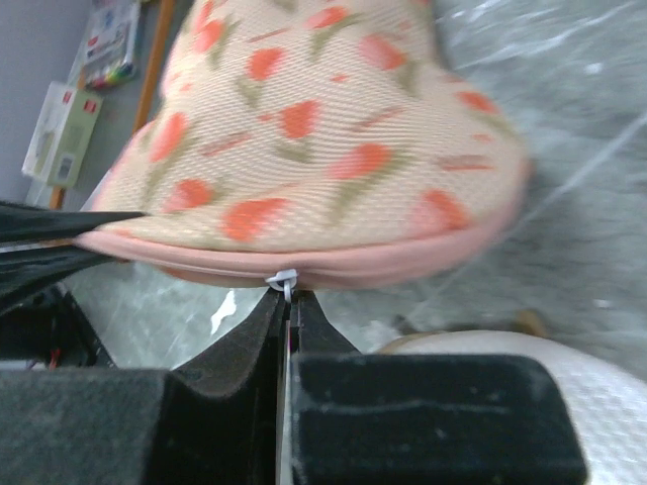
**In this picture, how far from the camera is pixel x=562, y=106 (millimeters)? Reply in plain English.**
Somewhere near 211 mm.

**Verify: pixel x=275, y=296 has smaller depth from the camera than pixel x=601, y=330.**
yep

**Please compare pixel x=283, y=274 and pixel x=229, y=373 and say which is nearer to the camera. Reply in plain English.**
I'd say pixel x=229, y=373.

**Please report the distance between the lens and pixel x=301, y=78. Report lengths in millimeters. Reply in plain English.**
It's 201 mm away.

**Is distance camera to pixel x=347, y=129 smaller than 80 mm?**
nope

